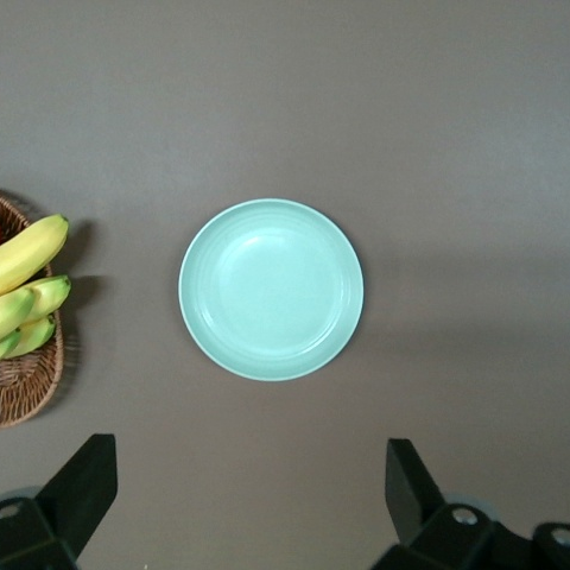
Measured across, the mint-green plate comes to 199 millimeters.
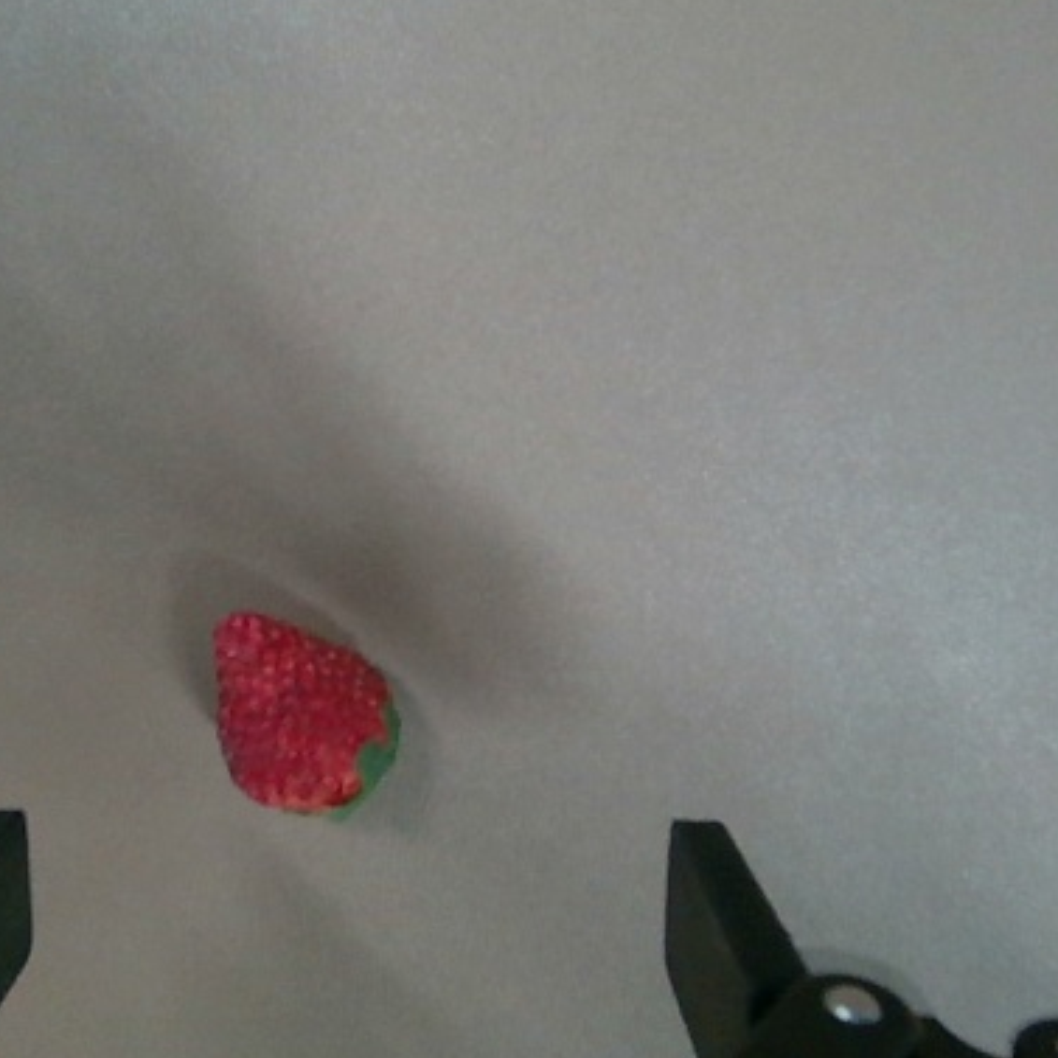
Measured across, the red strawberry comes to 31 millimeters.
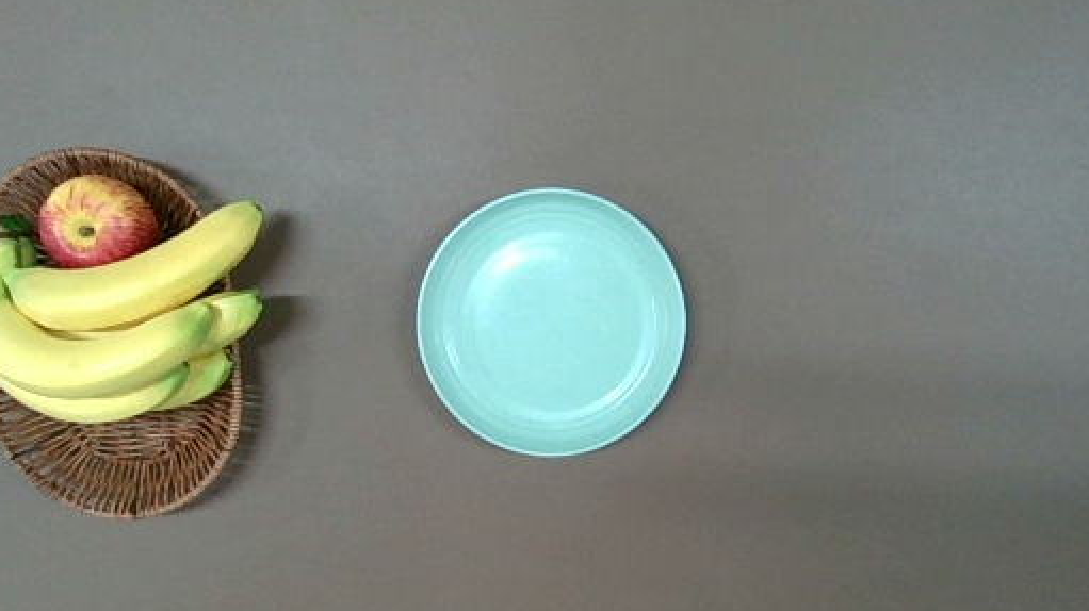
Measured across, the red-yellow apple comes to 75 millimeters.
